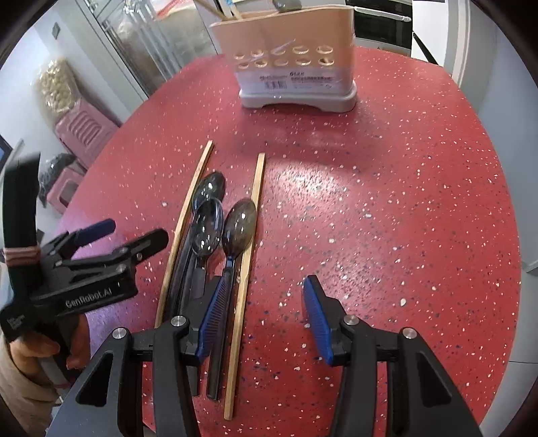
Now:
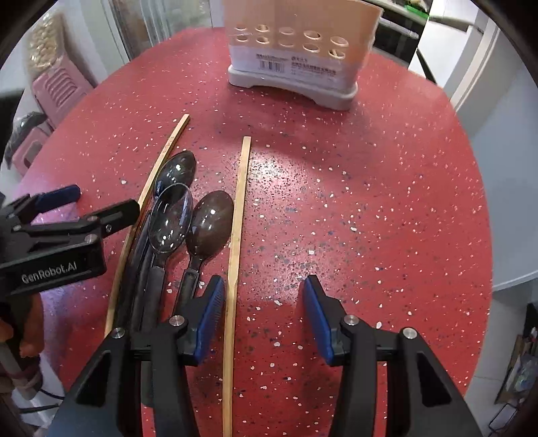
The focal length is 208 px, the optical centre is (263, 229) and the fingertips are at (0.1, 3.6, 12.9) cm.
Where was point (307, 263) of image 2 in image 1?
[329, 250]
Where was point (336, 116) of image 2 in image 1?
[342, 118]
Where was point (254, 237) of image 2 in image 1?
[280, 234]
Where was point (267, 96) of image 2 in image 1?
[277, 112]
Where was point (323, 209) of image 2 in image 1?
[338, 202]
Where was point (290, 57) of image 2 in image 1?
[288, 73]
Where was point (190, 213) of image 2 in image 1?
[222, 222]
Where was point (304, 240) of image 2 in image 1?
[324, 231]
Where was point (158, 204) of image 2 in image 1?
[196, 217]
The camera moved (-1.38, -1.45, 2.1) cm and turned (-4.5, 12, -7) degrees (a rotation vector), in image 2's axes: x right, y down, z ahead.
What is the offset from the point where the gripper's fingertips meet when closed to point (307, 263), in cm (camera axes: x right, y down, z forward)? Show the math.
Match in image 1: (329, 250)
Lens distortion: too large to triangulate
Estimated depth ≈ 13.2 cm
Right of the camera = (x − centre x) × depth ÷ focal length = (307 − 263) × 13.2 ÷ 208 = 2.8 cm
Down from the camera = (y − centre y) × depth ÷ focal length = (263 − 229) × 13.2 ÷ 208 = 2.2 cm
Offset = (right, down, depth) − fingertips = (2.8, 2.2, 13.2) − (0.1, 3.6, 12.9) = (2.7, -1.4, 0.3) cm
Between the fingers? maybe
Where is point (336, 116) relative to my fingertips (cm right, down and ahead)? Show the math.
Match in image 1: (342, 118)
Lens distortion: too large to triangulate
Estimated depth ≈ 18.6 cm
Right of the camera ≈ 7.7 cm
Down from the camera ≈ -12.0 cm
Offset = (right, down, depth) − fingertips = (7.7, -12.0, 18.6) − (0.1, 3.6, 12.9) = (7.6, -15.6, 5.7) cm
Between the fingers? no
